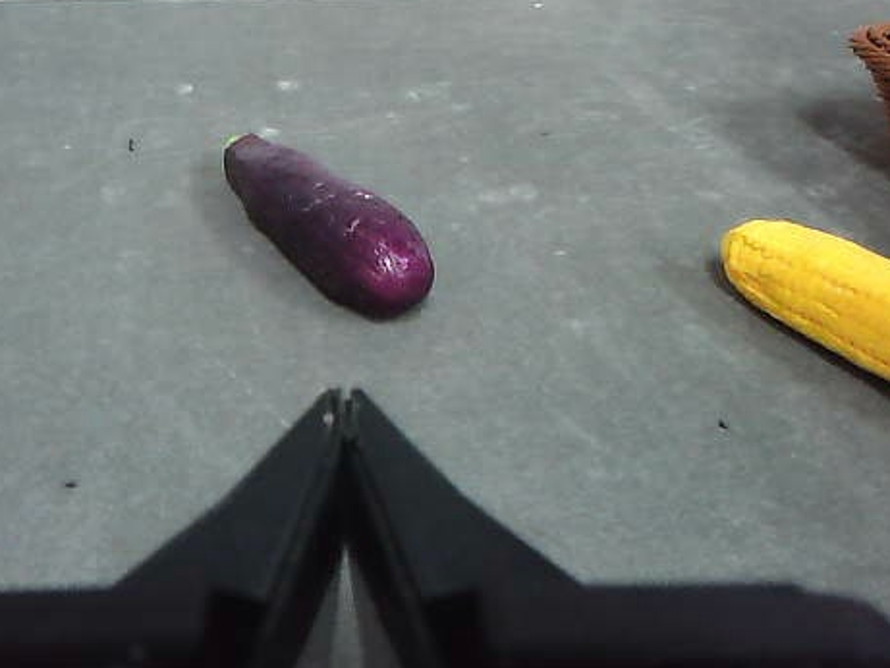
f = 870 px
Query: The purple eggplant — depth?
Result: Roughly 34.7 cm from the viewpoint.
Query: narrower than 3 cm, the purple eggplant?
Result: no
